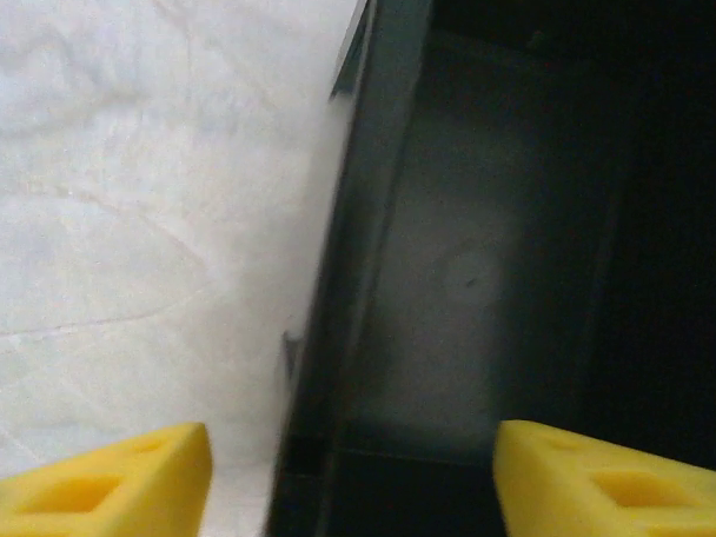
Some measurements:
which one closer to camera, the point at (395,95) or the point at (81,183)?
the point at (395,95)
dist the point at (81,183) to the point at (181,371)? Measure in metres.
0.066 m
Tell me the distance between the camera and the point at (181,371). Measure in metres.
0.148 m
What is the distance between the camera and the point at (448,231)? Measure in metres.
0.159 m
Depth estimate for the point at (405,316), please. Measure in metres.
0.158 m
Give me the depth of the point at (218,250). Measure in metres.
0.148 m
